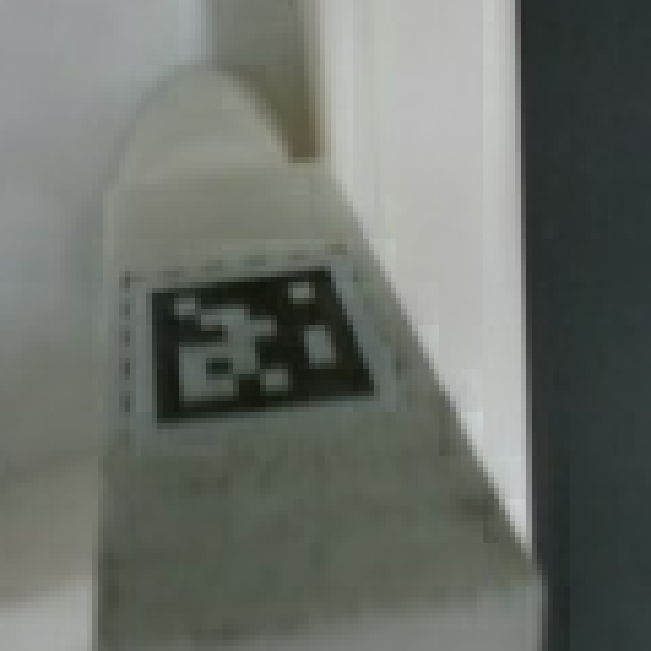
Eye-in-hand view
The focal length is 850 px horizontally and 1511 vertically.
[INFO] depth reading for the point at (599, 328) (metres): 0.17
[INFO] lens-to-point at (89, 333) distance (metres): 0.15
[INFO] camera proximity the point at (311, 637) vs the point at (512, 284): point at (311, 637)
